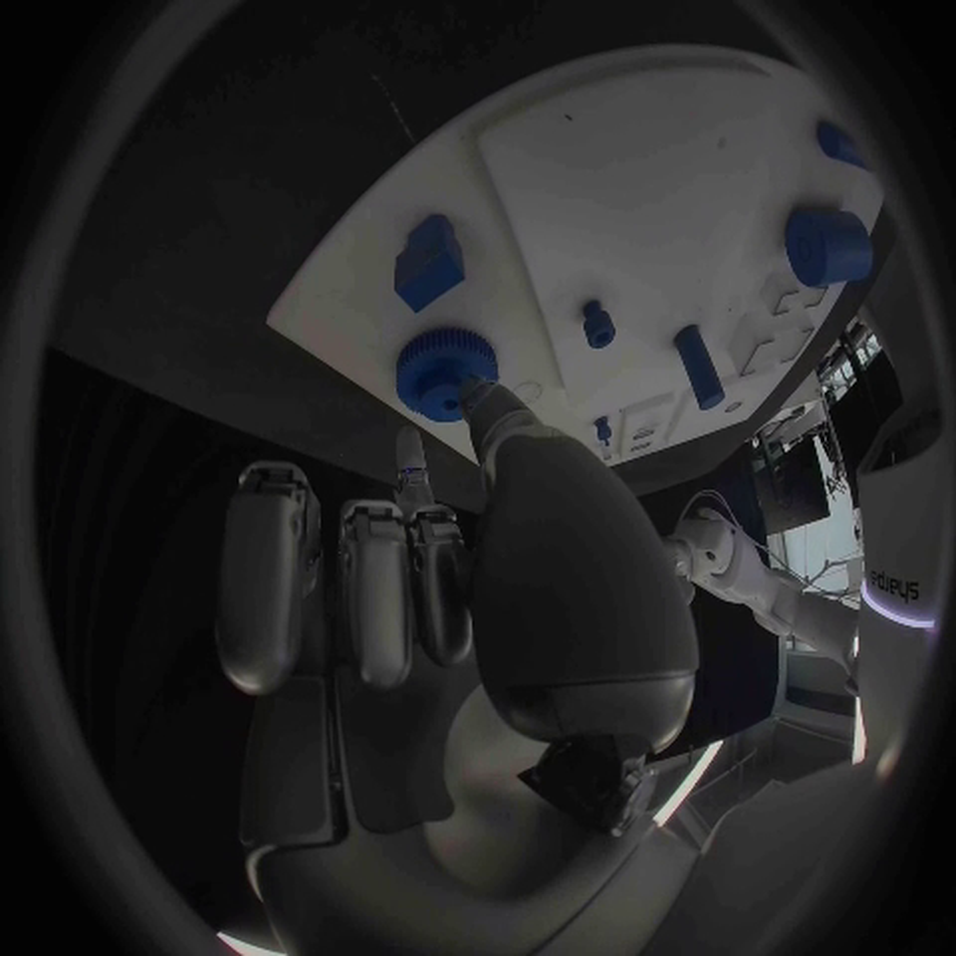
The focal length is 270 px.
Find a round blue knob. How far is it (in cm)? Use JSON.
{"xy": [451, 371], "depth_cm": 13.4}
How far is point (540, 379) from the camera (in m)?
0.176
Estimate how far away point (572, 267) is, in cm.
9.0
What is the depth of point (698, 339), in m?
0.112
